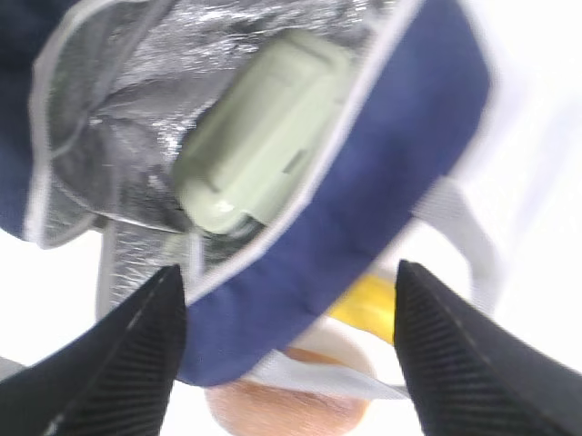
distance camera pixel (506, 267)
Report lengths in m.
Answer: 0.306
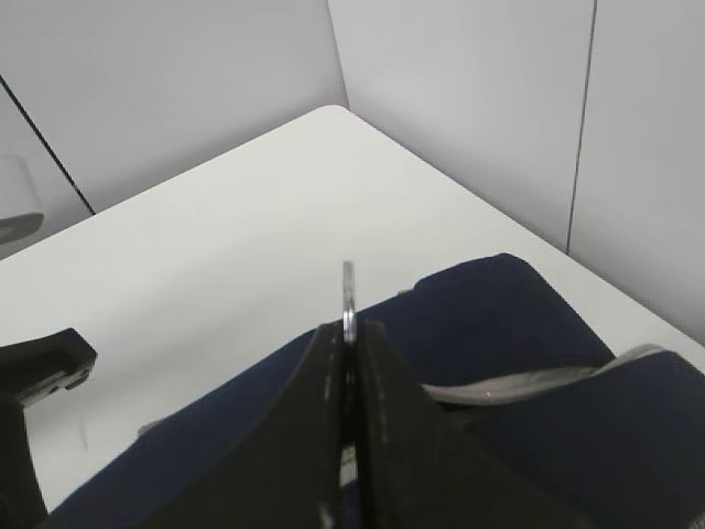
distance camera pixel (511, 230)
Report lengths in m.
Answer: 0.533
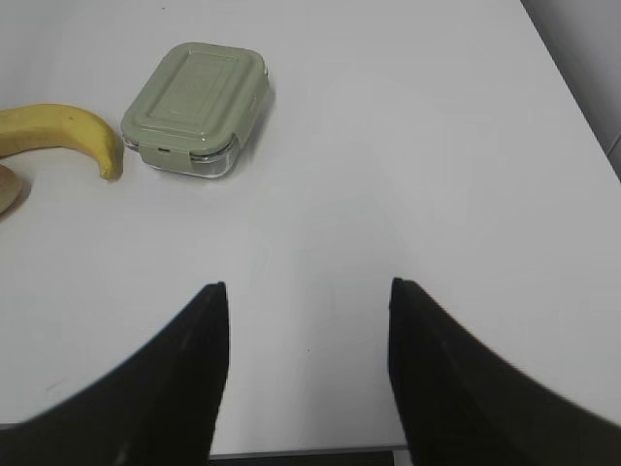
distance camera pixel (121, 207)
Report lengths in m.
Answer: 0.426
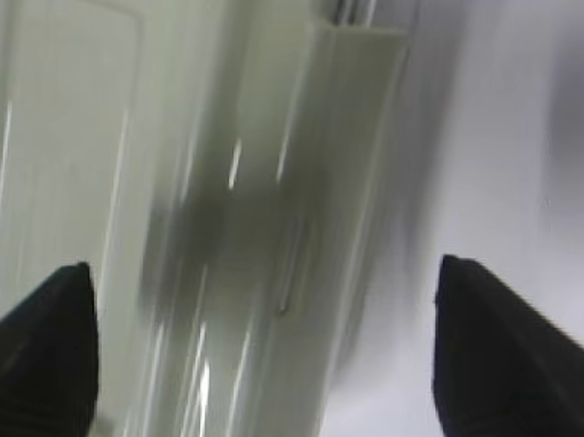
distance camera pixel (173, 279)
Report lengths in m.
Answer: 0.137
